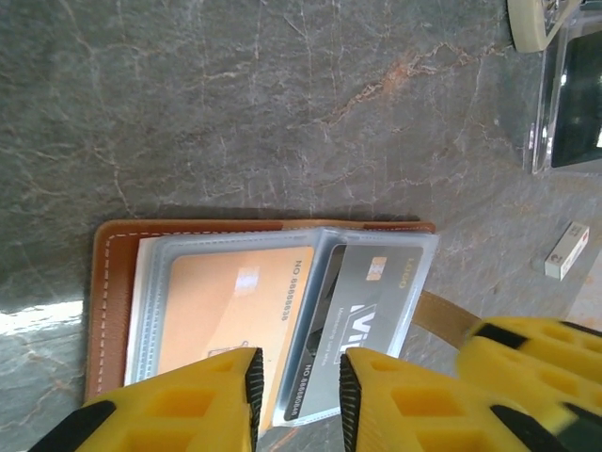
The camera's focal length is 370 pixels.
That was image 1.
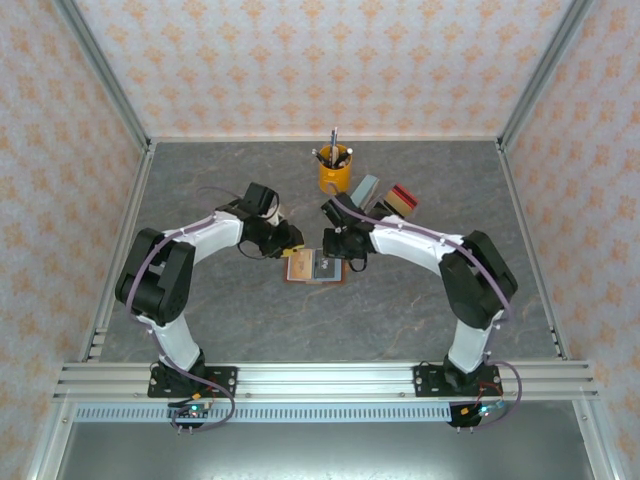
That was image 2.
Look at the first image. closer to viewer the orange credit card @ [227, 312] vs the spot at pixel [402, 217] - The orange credit card @ [227, 312]
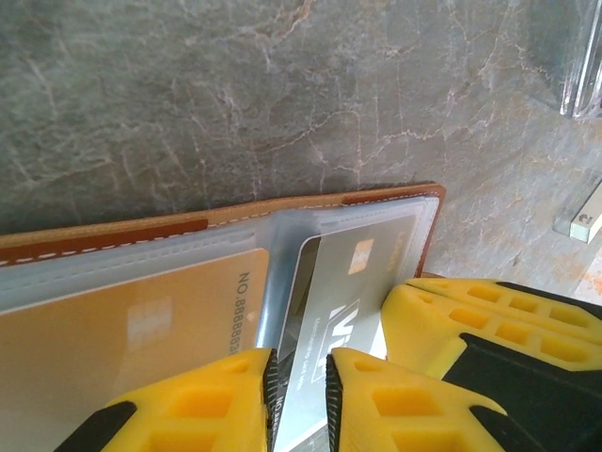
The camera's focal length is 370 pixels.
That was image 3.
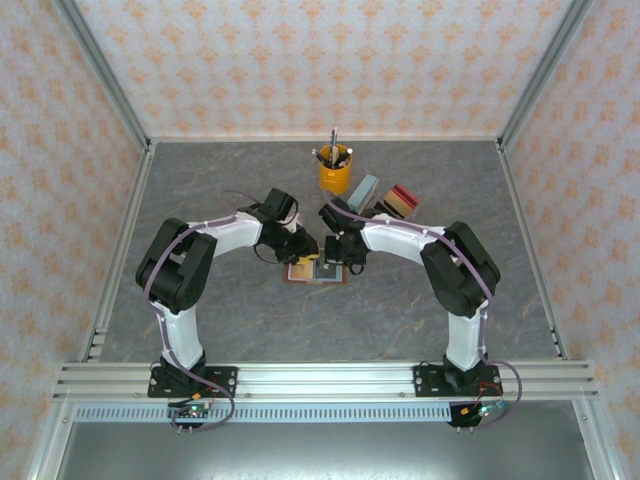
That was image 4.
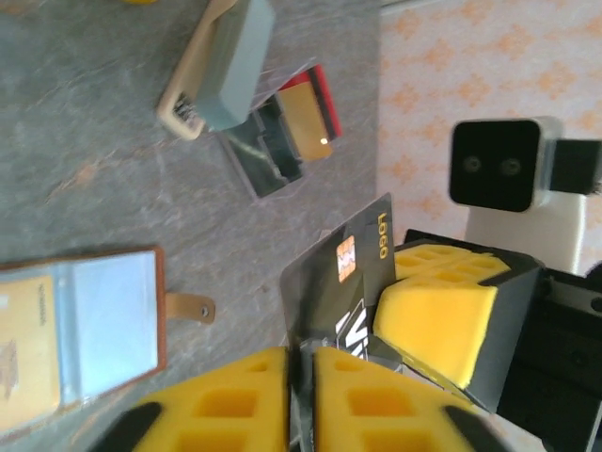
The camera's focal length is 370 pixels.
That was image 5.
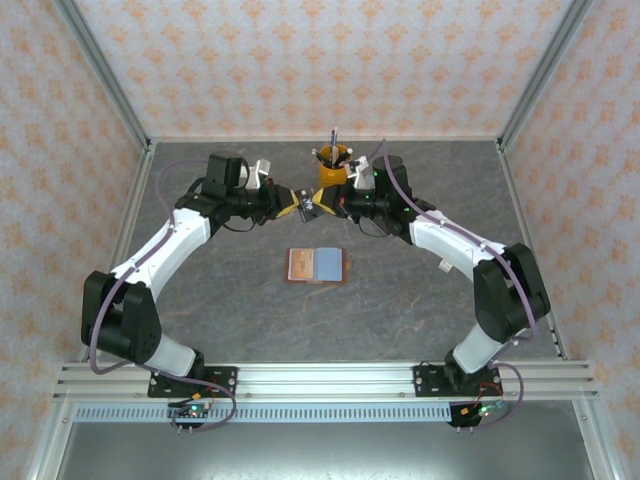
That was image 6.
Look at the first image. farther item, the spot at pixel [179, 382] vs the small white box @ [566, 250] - The small white box @ [566, 250]
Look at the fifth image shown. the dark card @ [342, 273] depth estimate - 9.7 centimeters
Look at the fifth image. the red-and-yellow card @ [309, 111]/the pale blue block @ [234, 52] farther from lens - The red-and-yellow card
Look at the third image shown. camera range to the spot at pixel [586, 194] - 31.0 centimeters
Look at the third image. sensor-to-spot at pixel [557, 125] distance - 19.5 centimeters
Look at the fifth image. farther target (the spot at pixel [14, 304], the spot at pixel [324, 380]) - The spot at pixel [14, 304]
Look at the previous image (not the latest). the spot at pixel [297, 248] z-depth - 49.0 centimeters
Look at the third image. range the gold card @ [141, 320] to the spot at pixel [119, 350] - 0.7 centimeters
